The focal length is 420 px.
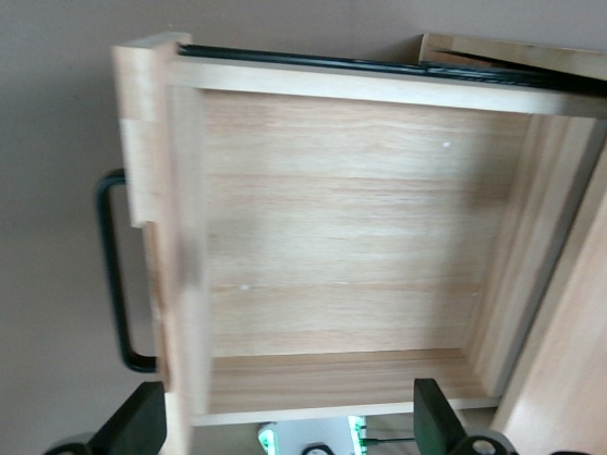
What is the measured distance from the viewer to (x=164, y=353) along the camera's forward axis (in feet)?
0.922

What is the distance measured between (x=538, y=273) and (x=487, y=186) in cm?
9.2

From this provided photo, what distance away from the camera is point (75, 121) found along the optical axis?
0.498m

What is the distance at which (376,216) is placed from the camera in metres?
0.363

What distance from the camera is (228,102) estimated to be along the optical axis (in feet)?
0.998

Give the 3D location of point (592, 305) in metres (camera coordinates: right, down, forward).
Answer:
(0.196, 0.053, 0.277)

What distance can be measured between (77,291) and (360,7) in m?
0.523

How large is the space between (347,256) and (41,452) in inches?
27.42

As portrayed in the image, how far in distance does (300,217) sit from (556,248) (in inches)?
7.68

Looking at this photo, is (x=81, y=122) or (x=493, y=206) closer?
(x=493, y=206)

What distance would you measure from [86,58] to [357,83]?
365 mm

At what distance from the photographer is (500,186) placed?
363 mm

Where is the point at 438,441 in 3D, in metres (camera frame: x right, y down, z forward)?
(0.037, 0.058, 0.113)

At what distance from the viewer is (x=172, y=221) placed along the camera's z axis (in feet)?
0.822

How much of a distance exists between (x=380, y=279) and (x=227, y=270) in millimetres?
142

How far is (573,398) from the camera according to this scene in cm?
32.3

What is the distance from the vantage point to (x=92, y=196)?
1.770ft

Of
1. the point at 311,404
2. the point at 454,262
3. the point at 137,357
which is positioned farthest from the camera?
the point at 454,262

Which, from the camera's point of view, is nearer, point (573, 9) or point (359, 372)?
point (359, 372)

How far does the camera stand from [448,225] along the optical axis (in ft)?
1.234

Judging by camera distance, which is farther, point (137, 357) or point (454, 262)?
point (454, 262)

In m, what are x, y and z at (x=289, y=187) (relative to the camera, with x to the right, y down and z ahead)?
(-0.011, -0.032, 0.341)

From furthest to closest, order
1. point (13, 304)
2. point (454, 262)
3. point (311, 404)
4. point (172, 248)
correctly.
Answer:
point (13, 304) > point (454, 262) > point (311, 404) > point (172, 248)
